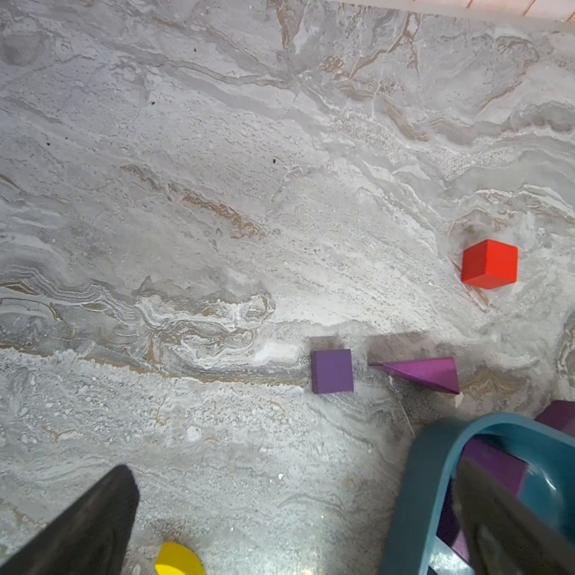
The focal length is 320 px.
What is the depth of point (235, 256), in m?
0.258
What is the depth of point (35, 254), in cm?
23.5
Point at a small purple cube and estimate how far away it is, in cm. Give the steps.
Pixel: (333, 372)
Endpoints: (312, 372), (352, 370)
Size in pixels = sqrt((352 - 312)^2 + (372 - 370)^2) = 40 px
True size: about 3.0 cm
Depth = focal length * true size / size in pixels = 320 * 3.0 / 40 = 24.0 cm
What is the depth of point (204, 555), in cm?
21.8
